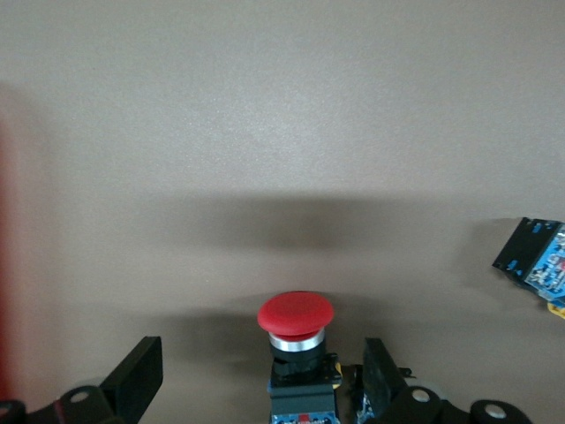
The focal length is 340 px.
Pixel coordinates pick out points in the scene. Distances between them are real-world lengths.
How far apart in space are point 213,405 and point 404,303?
0.416ft

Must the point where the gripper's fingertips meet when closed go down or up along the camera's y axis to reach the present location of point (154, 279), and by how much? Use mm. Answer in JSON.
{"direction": "up", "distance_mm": 26}

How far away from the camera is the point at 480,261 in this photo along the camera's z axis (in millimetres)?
188

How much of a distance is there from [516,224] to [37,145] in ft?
0.869

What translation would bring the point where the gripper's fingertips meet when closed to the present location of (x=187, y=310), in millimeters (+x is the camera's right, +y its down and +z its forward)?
(-45, -8, 30)

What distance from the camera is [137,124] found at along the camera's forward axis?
7.18 inches

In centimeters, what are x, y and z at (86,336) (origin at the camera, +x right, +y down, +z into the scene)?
(-11.5, 7.0, 19.7)

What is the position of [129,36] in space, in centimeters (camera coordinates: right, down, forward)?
(-8.1, -9.3, 17.7)

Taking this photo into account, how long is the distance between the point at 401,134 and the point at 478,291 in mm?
98

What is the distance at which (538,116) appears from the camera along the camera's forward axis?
0.178 metres

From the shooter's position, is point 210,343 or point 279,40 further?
point 210,343

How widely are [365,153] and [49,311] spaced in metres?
0.200

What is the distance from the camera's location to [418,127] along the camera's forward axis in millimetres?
180

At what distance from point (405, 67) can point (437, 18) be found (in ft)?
0.093

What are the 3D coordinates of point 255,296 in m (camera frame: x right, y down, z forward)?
(-0.017, 0.045, 0.193)

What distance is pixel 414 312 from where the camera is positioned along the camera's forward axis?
0.632ft

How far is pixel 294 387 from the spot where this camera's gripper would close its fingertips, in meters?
0.028

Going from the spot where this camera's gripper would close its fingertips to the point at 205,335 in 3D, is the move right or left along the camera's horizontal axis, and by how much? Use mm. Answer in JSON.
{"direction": "left", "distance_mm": 36}

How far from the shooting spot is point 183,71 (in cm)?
17.9

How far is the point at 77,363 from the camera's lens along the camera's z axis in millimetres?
199

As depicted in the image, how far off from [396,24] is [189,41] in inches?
4.23

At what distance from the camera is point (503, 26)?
0.173 metres

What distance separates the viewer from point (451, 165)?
182 mm
